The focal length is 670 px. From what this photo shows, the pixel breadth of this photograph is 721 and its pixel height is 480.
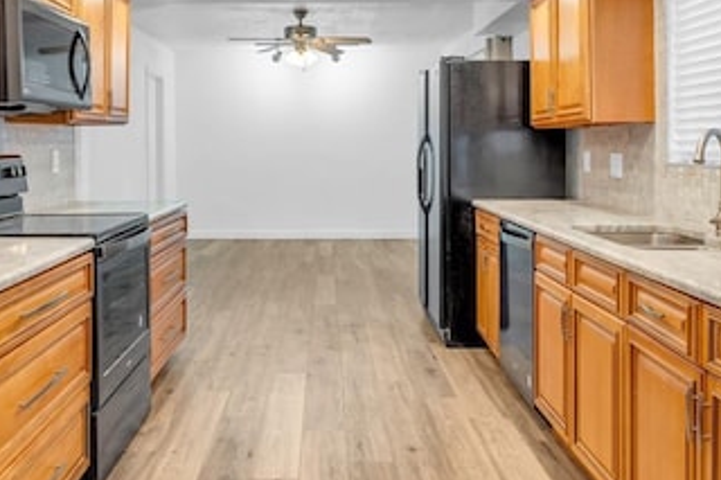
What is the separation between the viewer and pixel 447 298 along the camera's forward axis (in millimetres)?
4304

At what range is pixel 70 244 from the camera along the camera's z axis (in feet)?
7.46

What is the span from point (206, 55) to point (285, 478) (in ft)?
21.9

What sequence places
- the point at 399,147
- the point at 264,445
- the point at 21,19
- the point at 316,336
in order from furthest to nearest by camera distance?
the point at 399,147
the point at 316,336
the point at 264,445
the point at 21,19

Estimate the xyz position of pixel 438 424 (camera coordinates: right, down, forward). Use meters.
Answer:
(0.34, 0.81, 3.16)

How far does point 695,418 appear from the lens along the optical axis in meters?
1.84

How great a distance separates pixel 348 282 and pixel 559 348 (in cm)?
340

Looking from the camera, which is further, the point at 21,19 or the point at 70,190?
the point at 70,190

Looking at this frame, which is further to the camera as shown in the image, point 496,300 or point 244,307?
point 244,307

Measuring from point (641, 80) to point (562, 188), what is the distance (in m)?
1.09

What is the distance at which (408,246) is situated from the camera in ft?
26.5

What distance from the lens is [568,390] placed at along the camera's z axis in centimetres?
273

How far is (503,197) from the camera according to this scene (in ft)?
14.1

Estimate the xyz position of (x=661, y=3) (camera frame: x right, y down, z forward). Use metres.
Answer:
(1.48, -1.18, 3.29)

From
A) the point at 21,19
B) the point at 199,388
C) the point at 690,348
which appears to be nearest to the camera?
the point at 690,348

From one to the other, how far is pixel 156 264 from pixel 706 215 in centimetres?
254

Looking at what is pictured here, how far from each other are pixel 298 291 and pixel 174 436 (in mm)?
2798

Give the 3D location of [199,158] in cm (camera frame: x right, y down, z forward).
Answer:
(-208, -106, 842)

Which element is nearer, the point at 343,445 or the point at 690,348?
the point at 690,348

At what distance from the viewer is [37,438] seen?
2.05 meters

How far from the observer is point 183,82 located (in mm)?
8251

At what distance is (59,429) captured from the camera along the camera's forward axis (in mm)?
2218

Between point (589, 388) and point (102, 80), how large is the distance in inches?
110
